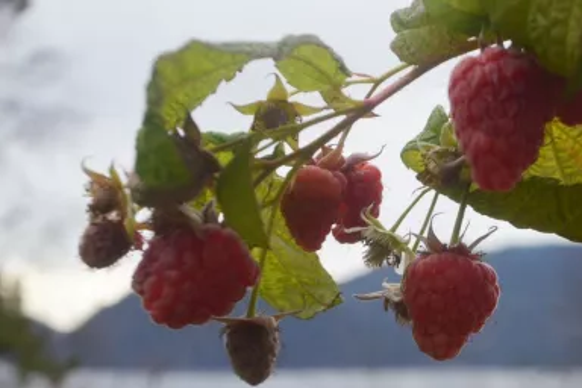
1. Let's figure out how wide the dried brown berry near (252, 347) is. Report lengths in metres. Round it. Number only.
0.01
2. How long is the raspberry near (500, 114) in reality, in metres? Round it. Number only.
0.02
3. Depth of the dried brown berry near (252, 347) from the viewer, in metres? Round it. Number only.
0.32
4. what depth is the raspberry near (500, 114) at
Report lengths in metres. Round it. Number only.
0.28
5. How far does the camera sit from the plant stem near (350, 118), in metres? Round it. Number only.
0.31
